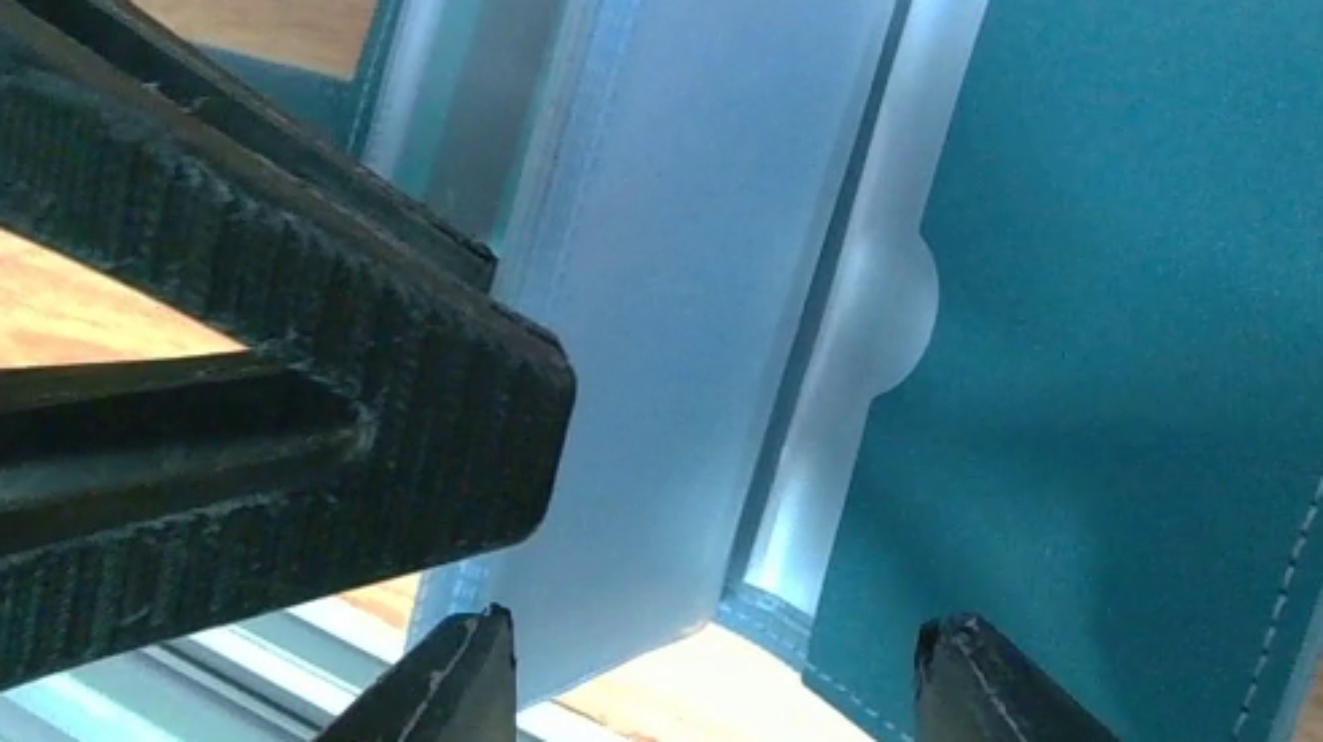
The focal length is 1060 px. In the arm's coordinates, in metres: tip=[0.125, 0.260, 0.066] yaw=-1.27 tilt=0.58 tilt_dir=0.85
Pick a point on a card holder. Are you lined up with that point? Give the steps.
Card holder: at (988, 272)
Where the gripper would land: (841, 557)
Offset right in the image ≈ 0.020 m
Offset up in the image ≈ 0.038 m
Image right, in the arm's axes = (cos(yaw), sin(yaw)) = (cos(-1.27), sin(-1.27)) = (0.296, -0.955)
Image up, in the arm's axes = (-sin(yaw), cos(yaw)) = (0.955, 0.296)
Move = offset right × image right + offset up × image up = 0.020 × (0.296, -0.955) + 0.038 × (0.955, 0.296) = (0.042, -0.008) m
Target = tip + move = (0.125, 0.260) + (0.042, -0.008) = (0.167, 0.252) m
Length of the move = √(0.042² + (-0.008)²) = 0.043 m
Lined up (within 0.02 m)? 0.043 ≥ 0.02, so no
